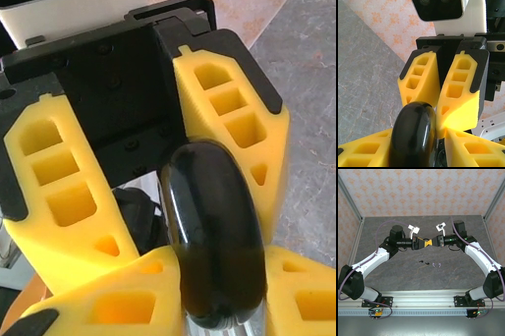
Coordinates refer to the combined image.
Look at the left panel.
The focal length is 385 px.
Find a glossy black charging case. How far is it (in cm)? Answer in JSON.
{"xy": [212, 243], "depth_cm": 7.9}
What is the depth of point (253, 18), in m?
0.758
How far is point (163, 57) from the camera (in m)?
0.136
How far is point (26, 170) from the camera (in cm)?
9.9
